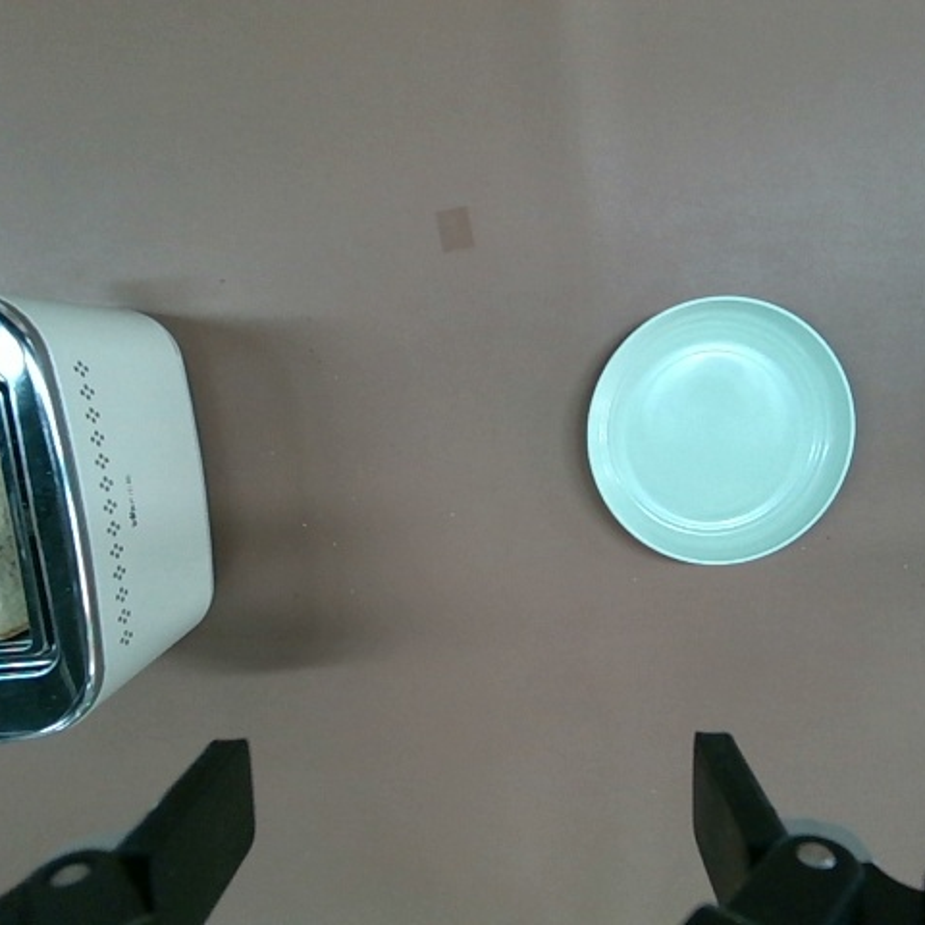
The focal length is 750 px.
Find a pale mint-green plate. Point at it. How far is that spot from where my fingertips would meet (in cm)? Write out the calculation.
Where the fingertips would meet: pixel (477, 752), depth ~ 16.4 cm
Pale mint-green plate: pixel (721, 419), depth ~ 57.1 cm
Forward = object depth - fingertip depth = 57.1 - 16.4 = 40.7 cm
Right of the fingertips ~ 16.1 cm
Down from the fingertips ~ -10.2 cm
Straight-line distance = sqrt(forward**2 + right**2 + down**2) = sqrt(40.7**2 + 16.1**2 + (-10.2)**2) = 44.9 cm
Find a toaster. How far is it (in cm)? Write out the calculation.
Pixel: (70, 390)
Edge pixels: (56, 305), (56, 729)
Size in pixels = 729 - 305 = 424 px
Actual size ~ 23.8 cm
Depth = focal length * actual size / size in pixels = 750 * 23.8 / 424 = 42.1 cm
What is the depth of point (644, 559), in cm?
59.1
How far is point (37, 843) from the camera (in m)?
0.621
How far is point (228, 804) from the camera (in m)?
0.138
